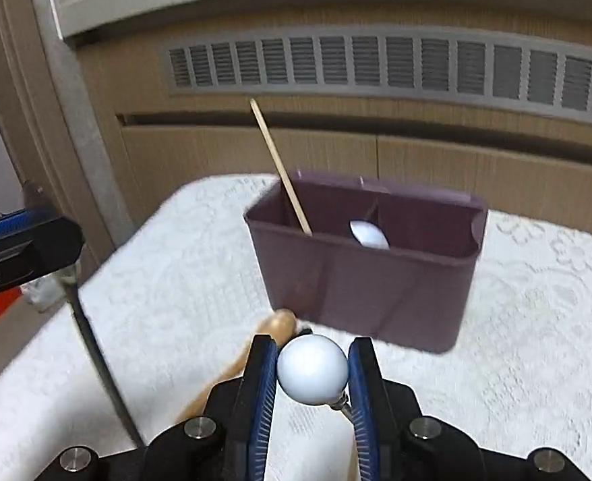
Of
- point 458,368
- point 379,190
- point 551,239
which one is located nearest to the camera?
point 458,368

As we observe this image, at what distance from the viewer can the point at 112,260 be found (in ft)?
1.625

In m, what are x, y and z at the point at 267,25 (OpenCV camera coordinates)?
(-0.035, -0.249, 0.437)

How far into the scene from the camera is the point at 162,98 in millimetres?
571

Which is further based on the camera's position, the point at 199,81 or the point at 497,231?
the point at 199,81

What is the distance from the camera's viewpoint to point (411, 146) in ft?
1.497

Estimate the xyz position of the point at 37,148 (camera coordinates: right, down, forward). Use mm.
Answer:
(-425, -149, 574)

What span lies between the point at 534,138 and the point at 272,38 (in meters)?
0.317

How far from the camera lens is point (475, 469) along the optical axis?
6.3 cm

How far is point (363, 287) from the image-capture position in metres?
0.317

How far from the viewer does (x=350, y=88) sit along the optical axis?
441 mm

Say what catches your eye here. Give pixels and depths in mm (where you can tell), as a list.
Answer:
- purple divided holder (369, 281): 310 mm
- white lace tablecloth (551, 355)
- wooden spoon (280, 327)
- white spoon (369, 235): 300 mm
- chopstick (282, 170): 382 mm

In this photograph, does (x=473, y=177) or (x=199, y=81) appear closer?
(x=473, y=177)

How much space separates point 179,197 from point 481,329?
0.446 meters

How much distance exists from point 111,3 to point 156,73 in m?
0.129

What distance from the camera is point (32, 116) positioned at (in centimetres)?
54.5

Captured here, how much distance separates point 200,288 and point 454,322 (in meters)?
0.261

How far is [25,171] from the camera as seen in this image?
634 mm
